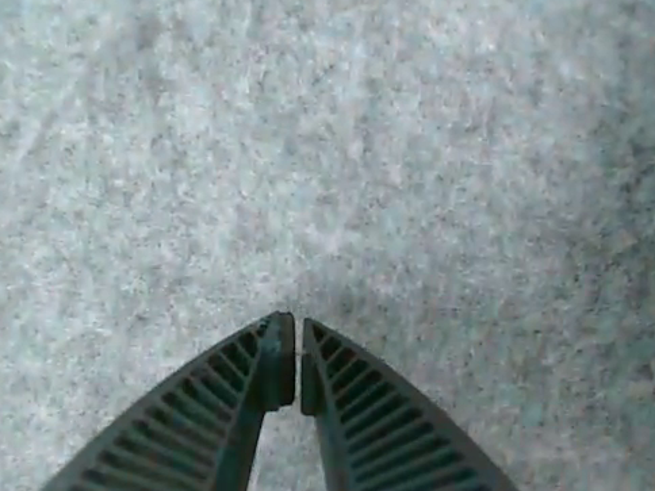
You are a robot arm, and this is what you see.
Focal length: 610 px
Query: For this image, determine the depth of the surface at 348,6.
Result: 14.1 cm.
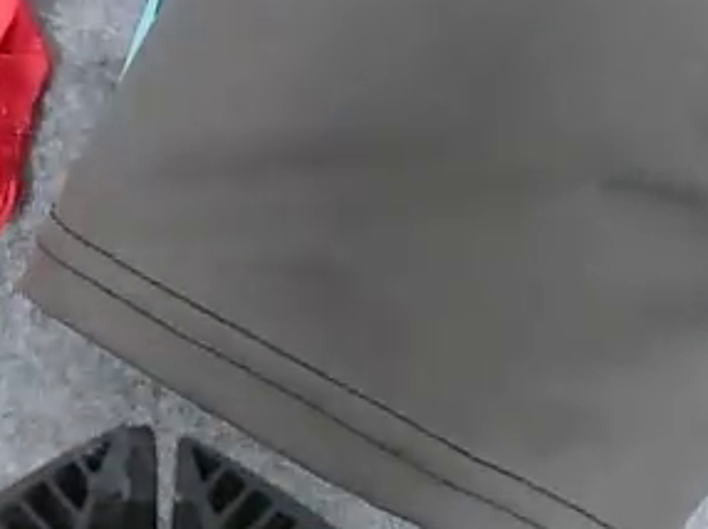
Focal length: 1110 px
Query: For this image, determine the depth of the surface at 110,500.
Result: 11.9 cm.
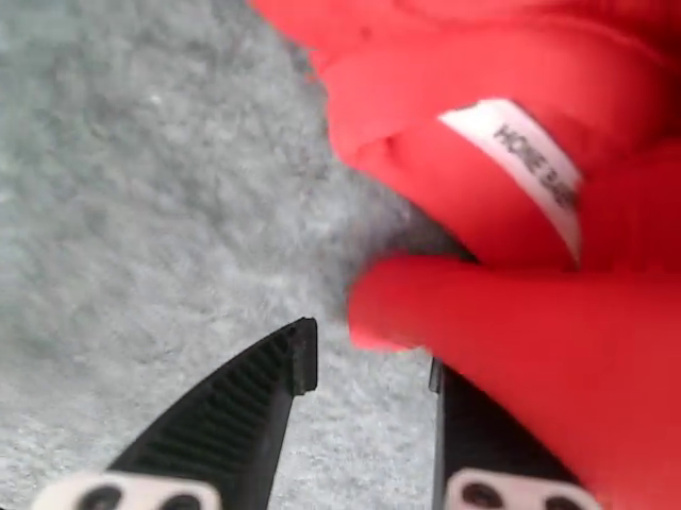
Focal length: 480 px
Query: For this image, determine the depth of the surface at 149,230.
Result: 11.9 cm.
